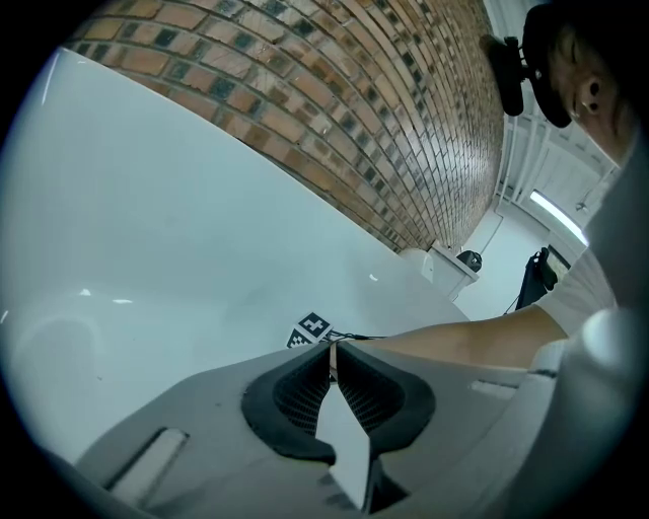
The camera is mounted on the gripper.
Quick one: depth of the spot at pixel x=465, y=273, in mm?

1001 mm

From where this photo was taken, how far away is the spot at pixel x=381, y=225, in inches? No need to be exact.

28 in

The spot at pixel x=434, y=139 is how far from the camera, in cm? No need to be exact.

50 cm

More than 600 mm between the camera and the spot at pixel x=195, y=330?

No

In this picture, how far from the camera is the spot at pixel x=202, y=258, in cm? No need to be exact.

29 cm

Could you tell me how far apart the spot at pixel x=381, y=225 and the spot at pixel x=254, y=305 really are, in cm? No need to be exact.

64 cm

